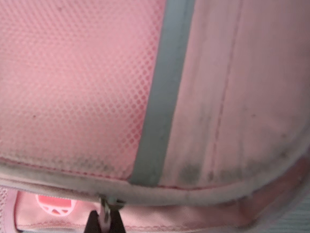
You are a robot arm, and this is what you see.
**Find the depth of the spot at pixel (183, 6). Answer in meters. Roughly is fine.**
0.07 m.

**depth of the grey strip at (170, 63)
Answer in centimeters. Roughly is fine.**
7 cm.

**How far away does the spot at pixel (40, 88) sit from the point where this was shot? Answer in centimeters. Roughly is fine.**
6 cm.

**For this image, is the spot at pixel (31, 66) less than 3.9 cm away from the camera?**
No.

